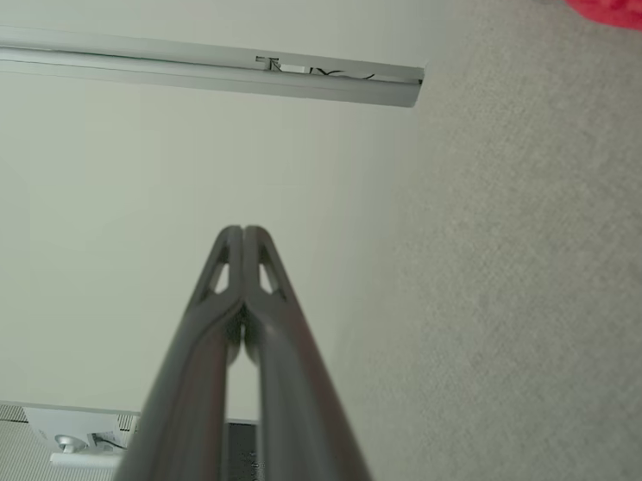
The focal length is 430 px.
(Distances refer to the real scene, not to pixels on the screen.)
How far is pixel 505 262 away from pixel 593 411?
79mm

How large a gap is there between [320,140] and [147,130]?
29.5cm

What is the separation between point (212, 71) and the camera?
0.628 meters

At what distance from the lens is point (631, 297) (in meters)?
0.171

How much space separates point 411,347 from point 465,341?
7.8 cm

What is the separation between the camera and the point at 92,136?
0.660 meters

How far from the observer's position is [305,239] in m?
0.856

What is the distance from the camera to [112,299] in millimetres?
908

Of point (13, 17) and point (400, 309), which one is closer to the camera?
point (400, 309)

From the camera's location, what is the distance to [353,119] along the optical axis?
27.63 inches

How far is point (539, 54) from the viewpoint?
22.4 cm

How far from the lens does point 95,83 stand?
23.80 inches

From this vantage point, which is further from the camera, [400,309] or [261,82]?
[261,82]

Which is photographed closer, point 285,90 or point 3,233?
point 285,90

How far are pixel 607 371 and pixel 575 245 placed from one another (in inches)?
1.99

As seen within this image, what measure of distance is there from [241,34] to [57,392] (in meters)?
1.119

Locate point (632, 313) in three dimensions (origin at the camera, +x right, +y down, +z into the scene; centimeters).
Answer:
(11.1, 2.6, 17.1)

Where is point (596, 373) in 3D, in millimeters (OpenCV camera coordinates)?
(107, 52, 184)

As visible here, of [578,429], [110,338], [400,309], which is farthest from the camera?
[110,338]

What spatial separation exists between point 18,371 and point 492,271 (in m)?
1.264

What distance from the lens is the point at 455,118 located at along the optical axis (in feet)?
1.013

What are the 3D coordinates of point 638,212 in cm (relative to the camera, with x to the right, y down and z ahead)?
(11.4, -1.1, 17.0)

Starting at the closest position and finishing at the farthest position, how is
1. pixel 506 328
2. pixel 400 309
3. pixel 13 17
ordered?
1. pixel 506 328
2. pixel 400 309
3. pixel 13 17
